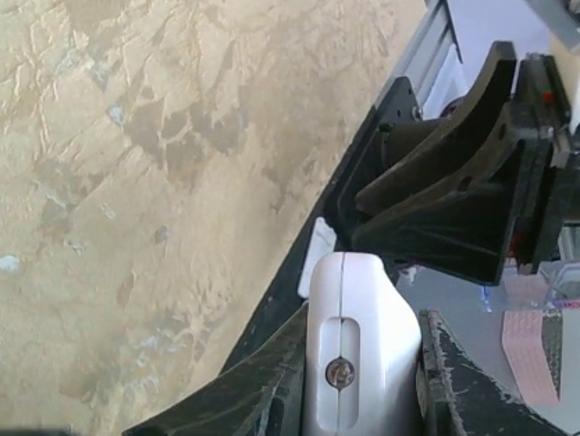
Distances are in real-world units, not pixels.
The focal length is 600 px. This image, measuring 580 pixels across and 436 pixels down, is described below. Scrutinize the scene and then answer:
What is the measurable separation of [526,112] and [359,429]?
0.195 metres

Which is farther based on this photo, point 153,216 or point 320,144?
point 320,144

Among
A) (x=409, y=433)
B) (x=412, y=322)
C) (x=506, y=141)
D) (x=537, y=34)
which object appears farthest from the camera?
(x=537, y=34)

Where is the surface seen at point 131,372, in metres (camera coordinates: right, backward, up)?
(-0.062, -0.255, -0.062)

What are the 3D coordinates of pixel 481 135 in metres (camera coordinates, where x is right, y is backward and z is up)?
(0.097, -0.292, 0.042)

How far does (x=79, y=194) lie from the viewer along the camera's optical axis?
9.59 inches

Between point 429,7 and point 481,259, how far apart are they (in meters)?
0.426

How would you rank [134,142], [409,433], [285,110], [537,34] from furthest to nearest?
[537,34] > [285,110] > [134,142] > [409,433]

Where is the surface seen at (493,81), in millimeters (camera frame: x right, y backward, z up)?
(98, -277, 66)

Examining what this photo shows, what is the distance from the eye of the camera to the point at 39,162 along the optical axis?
23.1 cm

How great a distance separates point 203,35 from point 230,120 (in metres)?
0.044

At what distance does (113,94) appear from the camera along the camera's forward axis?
261 millimetres

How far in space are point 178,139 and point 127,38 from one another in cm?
4.8

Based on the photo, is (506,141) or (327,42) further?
(327,42)

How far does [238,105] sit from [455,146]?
118mm

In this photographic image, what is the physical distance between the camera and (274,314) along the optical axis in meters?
0.344

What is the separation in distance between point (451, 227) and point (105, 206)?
0.517ft

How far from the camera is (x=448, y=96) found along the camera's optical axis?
25.61 inches

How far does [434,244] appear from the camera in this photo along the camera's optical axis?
0.304 metres

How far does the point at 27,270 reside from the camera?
223 mm

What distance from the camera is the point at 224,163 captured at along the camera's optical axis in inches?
12.49

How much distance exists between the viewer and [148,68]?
0.279m

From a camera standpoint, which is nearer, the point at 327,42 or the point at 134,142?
the point at 134,142
